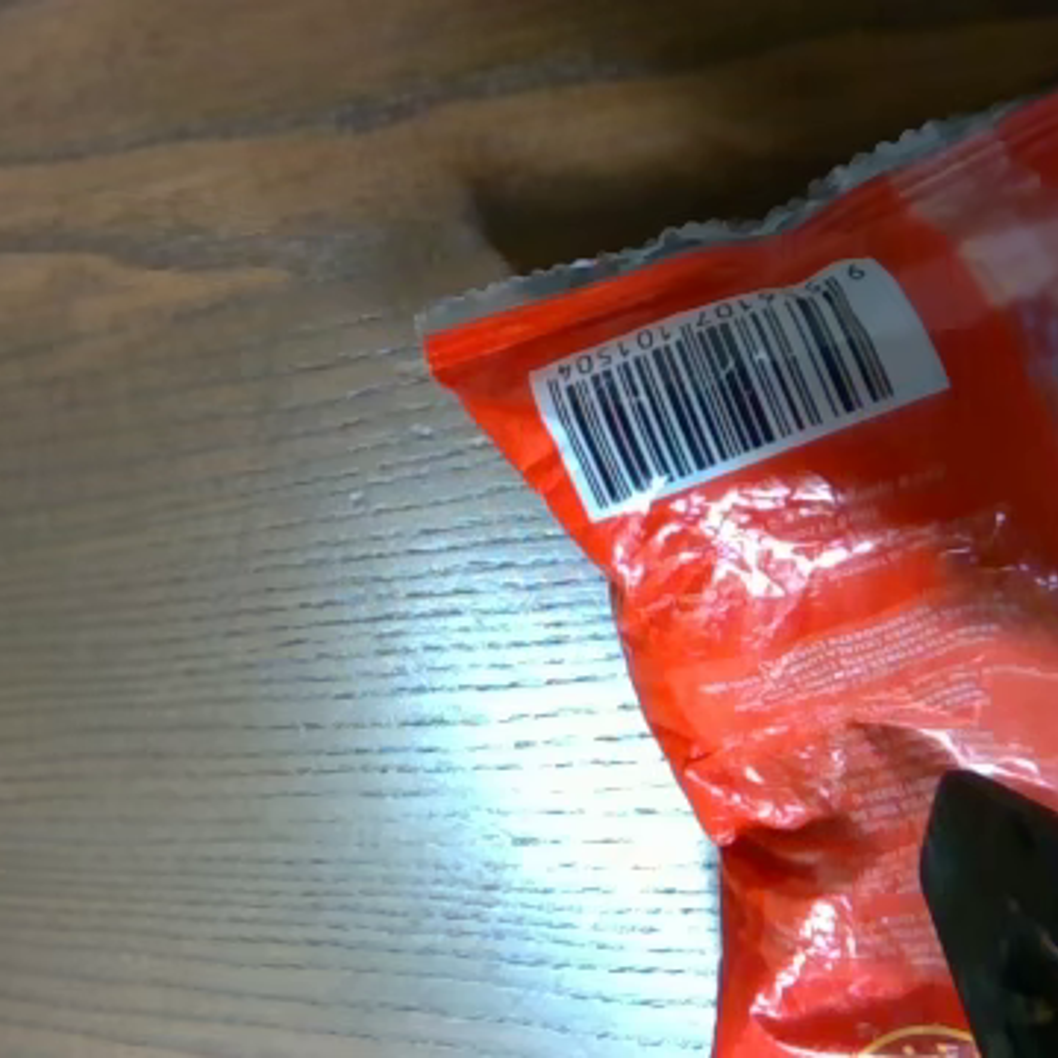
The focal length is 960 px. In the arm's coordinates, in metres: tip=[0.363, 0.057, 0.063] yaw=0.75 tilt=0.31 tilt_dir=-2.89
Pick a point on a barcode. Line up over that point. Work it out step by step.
Barcode: pixel (759, 371)
Going straight down, the gripper lands at: (540, 608)
Error right in the image ≈ 0.029 m
Error up in the image ≈ 0.046 m
Image right, in the arm's axes = (cos(yaw), sin(yaw)) = (cos(0.75), sin(0.75)) = (0.732, 0.682)
Image up, in the arm's axes = (-sin(yaw), cos(yaw)) = (-0.682, 0.732)
Move = error right * image right + error up * image up = 0.029 * (0.732, 0.682) + 0.046 * (-0.682, 0.732) = (-0.010, 0.053) m
Goal = tip + move = (0.363, 0.057) + (-0.010, 0.053) = (0.353, 0.110) m
Distance to move = sqrt((-0.010)^2 + 0.053^2) = 0.054 m
Lined up already (within 0.02 m)? 0.054 >= 0.02, so no
